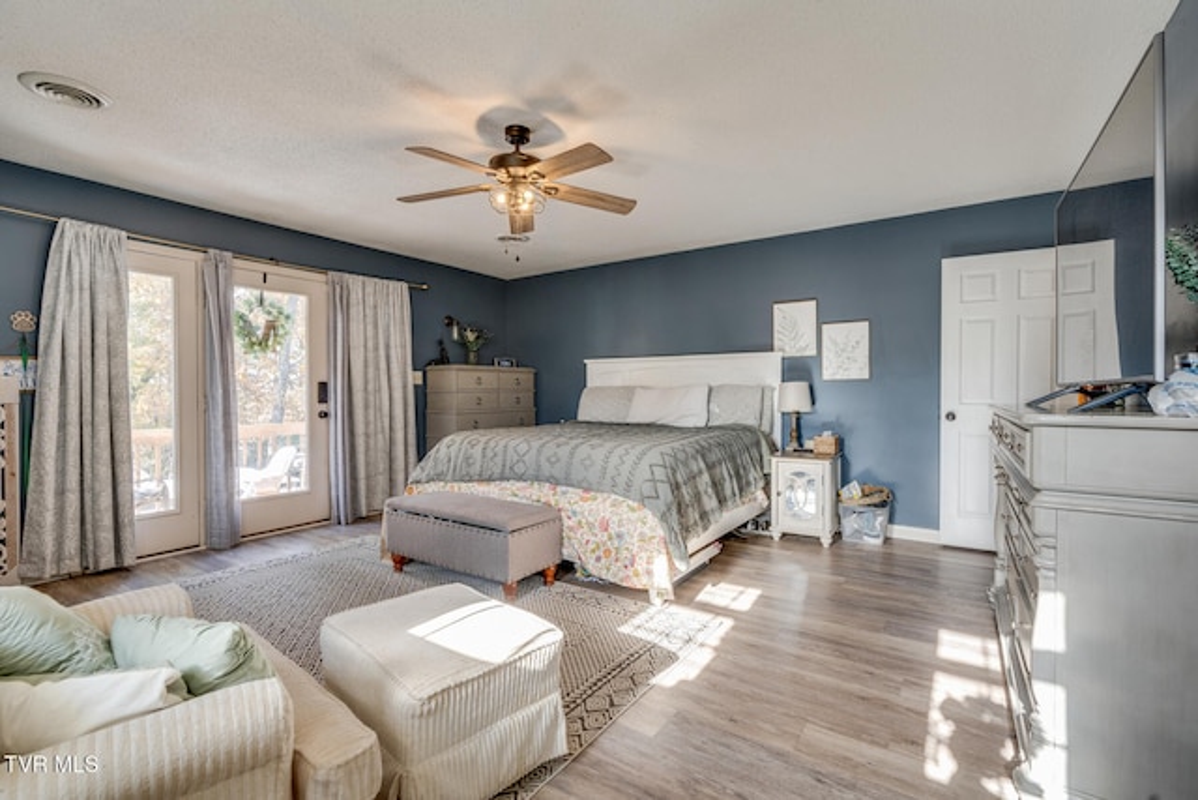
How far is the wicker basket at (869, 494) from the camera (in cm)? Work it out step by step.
Endpoints: (839, 492), (893, 496)
True size ≈ 39.1 cm
Size in the image = √((893 - 839)² + (496 - 492)²) = 54 px
Focal length ≈ 570 px
Distance = focal length × true size / size in the image = 570 × 39.1 / 54 = 412.7 cm
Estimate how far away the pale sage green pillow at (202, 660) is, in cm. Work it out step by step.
Endpoints: (111, 651), (268, 662)
True size ≈ 31.4 cm
Size in the image = √((268 - 111)² + (662 - 651)²) = 157 px
Distance = focal length × true size / size in the image = 570 × 31.4 / 157 = 114.0 cm
